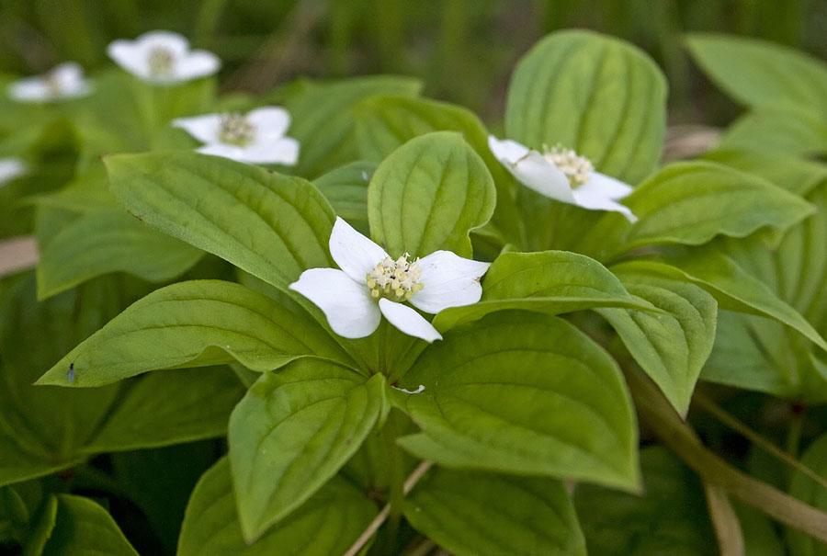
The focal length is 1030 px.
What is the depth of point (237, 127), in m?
0.204
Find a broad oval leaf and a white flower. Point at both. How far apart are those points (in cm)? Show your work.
Broad oval leaf: at (194, 335), depth: about 14.6 cm
White flower: at (388, 287), depth: about 14.7 cm
Difference across the image: about 2.8 cm
Depth difference = 14.7 - 14.6 = 0.1 cm
Distance = sqrt(difference across the image^2 + depth difference^2) = sqrt(2.8^2 + 0.1^2) = 2.8 cm
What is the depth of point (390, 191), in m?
0.161
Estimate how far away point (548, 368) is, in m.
0.136
